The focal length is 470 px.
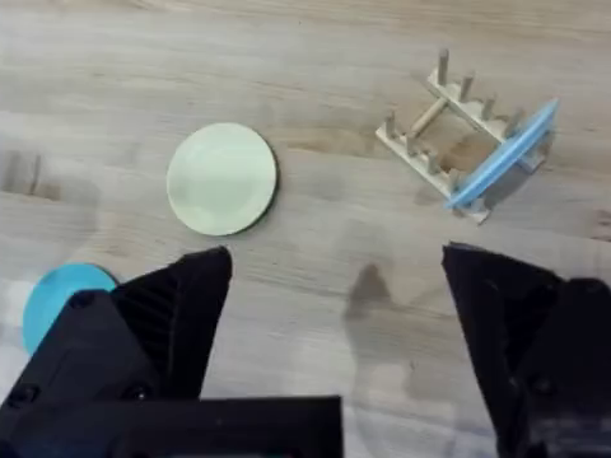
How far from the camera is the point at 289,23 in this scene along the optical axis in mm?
483

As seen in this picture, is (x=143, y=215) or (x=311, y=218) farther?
(x=143, y=215)

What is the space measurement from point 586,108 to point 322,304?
11.66 inches

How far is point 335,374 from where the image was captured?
42.2 cm

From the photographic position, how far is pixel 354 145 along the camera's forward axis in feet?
1.466

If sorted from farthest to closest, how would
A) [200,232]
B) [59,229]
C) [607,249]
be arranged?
[59,229]
[200,232]
[607,249]

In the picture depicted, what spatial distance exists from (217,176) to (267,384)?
0.210 meters

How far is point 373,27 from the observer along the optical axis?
1.508 feet

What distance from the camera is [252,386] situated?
1.443 feet

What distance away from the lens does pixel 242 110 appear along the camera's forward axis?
48.2 cm

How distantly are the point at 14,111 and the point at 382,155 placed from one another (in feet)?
1.400

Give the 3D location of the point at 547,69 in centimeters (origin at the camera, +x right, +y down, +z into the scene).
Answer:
(22.2, -14.7, 41.2)

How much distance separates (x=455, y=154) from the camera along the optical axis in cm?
42.2

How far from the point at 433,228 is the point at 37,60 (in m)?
0.489

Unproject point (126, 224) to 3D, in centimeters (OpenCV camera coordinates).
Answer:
(-18.5, -0.5, 49.6)

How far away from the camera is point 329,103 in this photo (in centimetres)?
46.0

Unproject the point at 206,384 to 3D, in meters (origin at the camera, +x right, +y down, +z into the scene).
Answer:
(-0.093, 0.148, 0.452)

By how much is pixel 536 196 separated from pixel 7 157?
56.2 centimetres

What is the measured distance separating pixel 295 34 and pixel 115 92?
0.688 feet

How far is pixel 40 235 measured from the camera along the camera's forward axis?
52.0 cm

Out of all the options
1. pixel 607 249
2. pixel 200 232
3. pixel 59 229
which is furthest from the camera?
pixel 59 229

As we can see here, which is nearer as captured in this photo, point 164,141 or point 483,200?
point 483,200

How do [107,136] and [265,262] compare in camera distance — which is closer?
[265,262]
